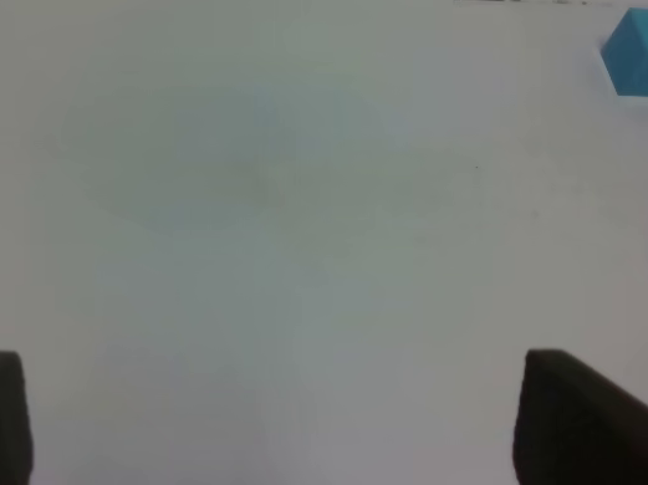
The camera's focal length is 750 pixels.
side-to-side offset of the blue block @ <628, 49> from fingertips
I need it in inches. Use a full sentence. The lateral shift required before the jaws line up with the blue block @ <628, 49> is 8.9 in right.
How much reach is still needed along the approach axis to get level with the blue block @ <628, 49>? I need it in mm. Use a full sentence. The forward offset of the blue block @ <628, 49> from the gripper's fingertips along the tool axis is 366 mm.
